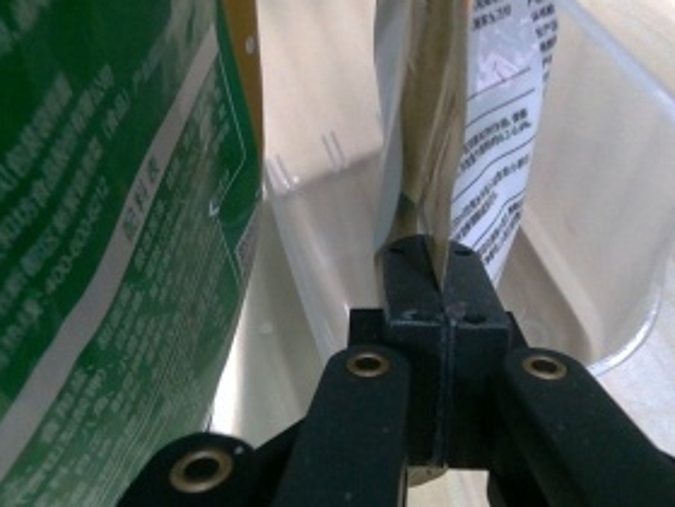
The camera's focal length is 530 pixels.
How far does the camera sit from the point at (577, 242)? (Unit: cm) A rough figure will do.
19 cm.
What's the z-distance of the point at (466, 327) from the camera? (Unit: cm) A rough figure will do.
7 cm.
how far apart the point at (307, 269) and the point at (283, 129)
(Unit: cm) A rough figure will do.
6 cm.
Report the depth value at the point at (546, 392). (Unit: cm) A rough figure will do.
6 cm.
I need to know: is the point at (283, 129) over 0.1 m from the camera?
Yes.
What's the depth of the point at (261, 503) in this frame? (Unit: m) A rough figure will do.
0.06 m.
